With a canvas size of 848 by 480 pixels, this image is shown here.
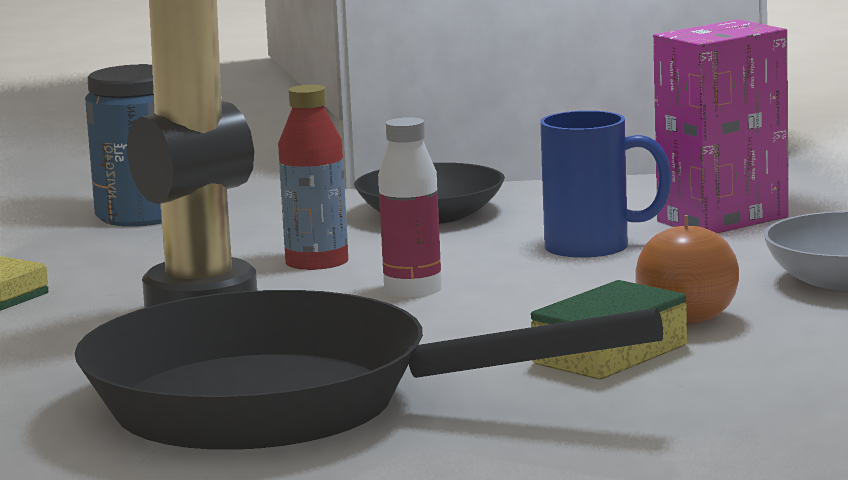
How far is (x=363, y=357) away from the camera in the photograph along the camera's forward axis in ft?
5.904

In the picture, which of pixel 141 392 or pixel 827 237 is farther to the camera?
pixel 827 237

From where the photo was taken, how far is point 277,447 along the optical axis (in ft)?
5.428

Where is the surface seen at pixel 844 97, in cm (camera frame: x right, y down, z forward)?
(43.3, -14.7, 259.2)

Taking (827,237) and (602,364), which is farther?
(827,237)

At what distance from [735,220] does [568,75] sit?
25.5cm

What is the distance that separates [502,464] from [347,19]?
75.7 cm

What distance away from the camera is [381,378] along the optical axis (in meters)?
1.669

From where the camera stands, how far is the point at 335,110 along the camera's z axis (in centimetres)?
259.9

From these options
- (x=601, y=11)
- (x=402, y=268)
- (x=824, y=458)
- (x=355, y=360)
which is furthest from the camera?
(x=601, y=11)

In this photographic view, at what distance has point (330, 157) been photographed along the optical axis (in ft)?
6.696

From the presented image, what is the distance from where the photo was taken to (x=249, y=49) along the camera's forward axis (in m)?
2.989

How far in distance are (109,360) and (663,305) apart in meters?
0.395

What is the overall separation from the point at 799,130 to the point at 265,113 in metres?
0.565

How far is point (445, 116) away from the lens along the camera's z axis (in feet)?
7.535

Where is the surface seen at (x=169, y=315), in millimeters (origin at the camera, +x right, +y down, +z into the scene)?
(-185, 55, 1825)

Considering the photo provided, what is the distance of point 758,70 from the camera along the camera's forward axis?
6.884 feet
